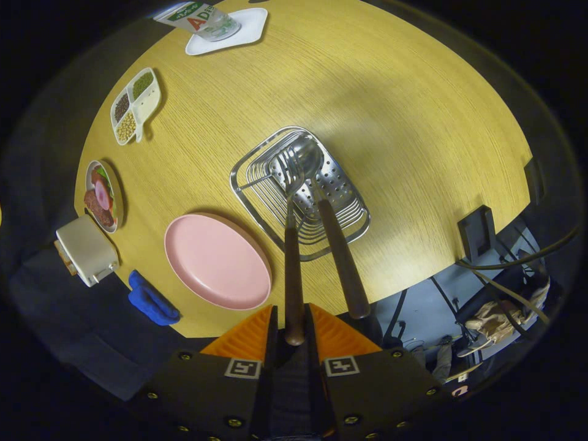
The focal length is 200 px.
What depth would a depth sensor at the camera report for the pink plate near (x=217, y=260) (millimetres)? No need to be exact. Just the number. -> 299
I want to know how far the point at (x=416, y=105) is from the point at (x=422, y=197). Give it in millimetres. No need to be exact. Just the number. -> 132
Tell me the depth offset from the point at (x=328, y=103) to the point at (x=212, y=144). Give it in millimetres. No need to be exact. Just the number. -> 48
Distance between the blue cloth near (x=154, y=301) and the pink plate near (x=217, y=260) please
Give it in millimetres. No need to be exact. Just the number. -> 308
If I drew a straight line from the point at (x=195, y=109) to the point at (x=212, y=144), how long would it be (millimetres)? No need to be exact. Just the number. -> 77
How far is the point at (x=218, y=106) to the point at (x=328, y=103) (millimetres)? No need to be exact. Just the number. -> 145
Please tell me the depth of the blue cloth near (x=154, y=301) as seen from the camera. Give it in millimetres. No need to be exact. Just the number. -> 380
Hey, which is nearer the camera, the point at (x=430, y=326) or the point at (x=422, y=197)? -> point at (x=422, y=197)
